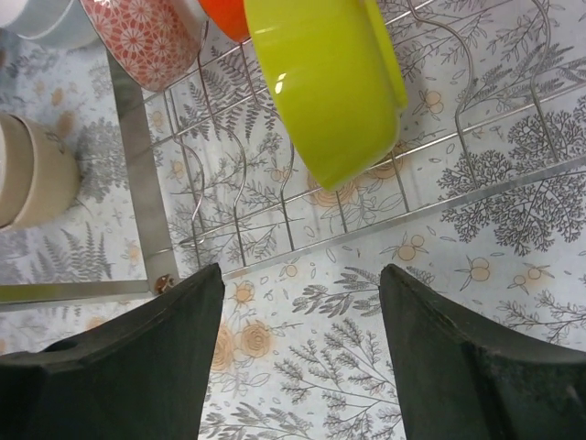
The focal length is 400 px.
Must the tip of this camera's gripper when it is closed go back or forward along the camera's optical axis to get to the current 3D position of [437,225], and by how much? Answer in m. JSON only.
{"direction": "forward", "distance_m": 0.111}

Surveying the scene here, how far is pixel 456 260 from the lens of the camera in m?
0.25

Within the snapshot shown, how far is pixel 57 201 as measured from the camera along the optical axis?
397 mm

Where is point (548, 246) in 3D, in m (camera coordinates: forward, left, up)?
(0.230, -0.152, -0.016)

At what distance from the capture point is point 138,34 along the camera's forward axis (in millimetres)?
244

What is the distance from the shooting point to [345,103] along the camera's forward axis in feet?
0.54

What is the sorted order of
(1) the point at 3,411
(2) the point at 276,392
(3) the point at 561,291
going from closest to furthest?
(1) the point at 3,411 → (3) the point at 561,291 → (2) the point at 276,392

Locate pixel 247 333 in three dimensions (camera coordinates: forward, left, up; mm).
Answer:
(320, 37, -92)

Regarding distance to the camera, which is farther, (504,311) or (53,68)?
(53,68)

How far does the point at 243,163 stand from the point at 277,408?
0.647ft

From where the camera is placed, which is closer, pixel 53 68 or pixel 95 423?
pixel 95 423

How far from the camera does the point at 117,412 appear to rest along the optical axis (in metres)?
0.07

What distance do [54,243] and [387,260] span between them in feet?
1.22

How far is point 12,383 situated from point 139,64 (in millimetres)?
252

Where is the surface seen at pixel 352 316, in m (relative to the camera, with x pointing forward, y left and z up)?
(0.282, -0.043, -0.069)

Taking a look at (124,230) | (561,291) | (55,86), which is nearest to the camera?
(561,291)

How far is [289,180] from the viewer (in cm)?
31.3

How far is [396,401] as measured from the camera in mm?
263

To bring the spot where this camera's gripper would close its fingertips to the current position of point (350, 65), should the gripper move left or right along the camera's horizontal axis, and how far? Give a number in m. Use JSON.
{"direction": "right", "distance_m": 0.020}

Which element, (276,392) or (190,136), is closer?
(276,392)

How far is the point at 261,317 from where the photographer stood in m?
0.32

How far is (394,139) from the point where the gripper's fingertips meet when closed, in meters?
0.09

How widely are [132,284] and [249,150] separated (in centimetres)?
14.2

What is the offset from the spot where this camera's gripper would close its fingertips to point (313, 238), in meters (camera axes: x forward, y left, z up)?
(0.151, -0.013, 0.006)

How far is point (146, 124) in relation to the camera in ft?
1.03

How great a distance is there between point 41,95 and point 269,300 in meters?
0.39

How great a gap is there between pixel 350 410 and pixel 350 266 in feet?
0.33
